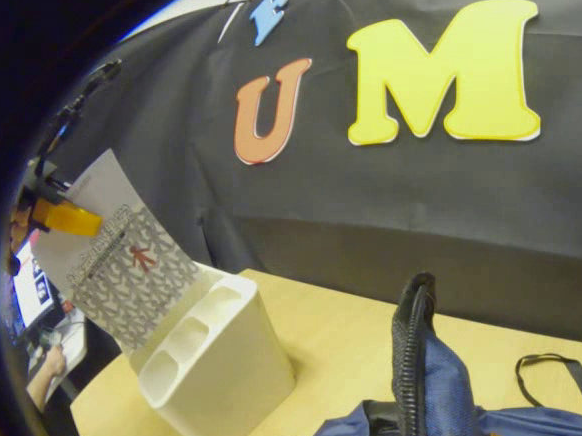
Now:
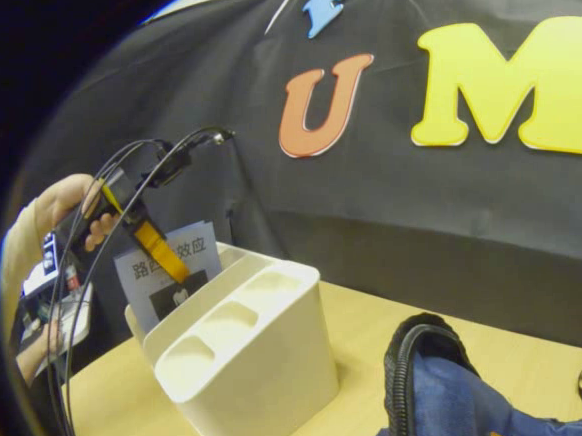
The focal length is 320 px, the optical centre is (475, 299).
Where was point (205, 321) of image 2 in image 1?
[173, 334]
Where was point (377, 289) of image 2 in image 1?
[333, 284]
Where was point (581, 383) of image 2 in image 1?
[520, 370]
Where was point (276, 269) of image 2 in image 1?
[225, 283]
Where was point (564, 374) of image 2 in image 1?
[506, 361]
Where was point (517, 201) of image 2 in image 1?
[447, 193]
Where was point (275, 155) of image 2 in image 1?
[233, 163]
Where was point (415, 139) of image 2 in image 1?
[352, 139]
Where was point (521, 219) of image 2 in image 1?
[452, 211]
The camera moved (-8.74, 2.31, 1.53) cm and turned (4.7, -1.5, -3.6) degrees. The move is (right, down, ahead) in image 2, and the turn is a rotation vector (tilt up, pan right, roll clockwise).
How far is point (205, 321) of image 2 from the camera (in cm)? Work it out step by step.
In image 1: (173, 334)
Lens distortion: too large to triangulate
Depth by eye ≈ 26.7 cm
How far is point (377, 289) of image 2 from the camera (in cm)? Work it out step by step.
In image 1: (333, 284)
Lens distortion: too large to triangulate
Depth by eye ≈ 67.7 cm
